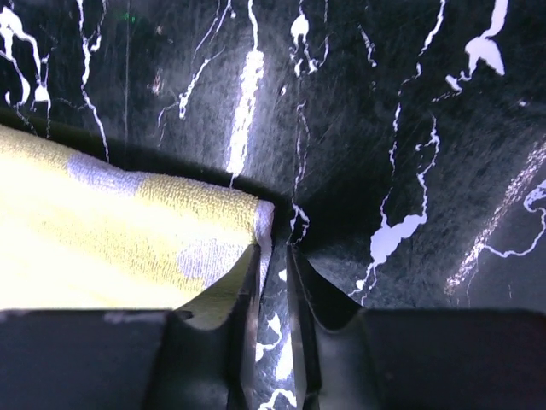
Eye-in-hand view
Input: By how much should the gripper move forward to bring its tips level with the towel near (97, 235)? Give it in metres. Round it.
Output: about 0.02 m
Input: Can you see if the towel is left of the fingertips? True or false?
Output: true
